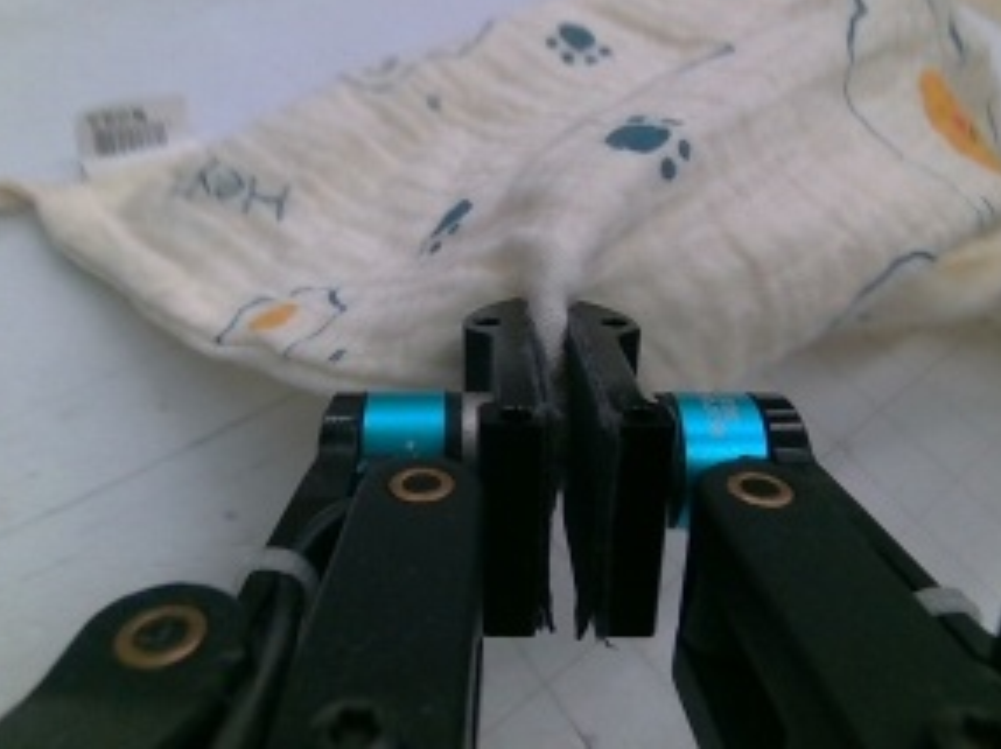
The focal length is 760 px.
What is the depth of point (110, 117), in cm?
21.7
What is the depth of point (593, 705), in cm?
14.3
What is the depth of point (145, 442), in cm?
16.0
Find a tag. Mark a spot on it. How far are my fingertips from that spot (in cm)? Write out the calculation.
Where the fingertips would meet: at (533, 379), depth ≈ 11.4 cm
Tag: at (131, 131), depth ≈ 21.5 cm
Forward = object depth - fingertip depth = 21.5 - 11.4 = 10.1 cm
Right of the fingertips ≈ -10.6 cm
Down from the fingertips ≈ -6.4 cm
Total distance = sqrt(forward^2 + right^2 + down^2) = sqrt(10.1^2 + (-10.6)^2 + (-6.4)^2) = 16.0 cm
